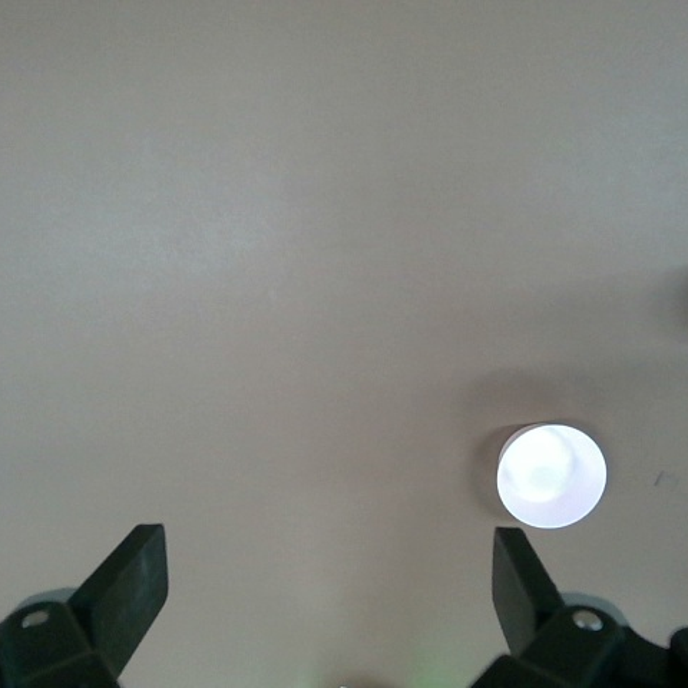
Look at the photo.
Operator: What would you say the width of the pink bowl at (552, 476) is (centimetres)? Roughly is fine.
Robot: The pink bowl at (552, 476): about 12 centimetres.
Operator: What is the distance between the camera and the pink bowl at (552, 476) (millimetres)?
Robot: Its depth is about 639 millimetres.
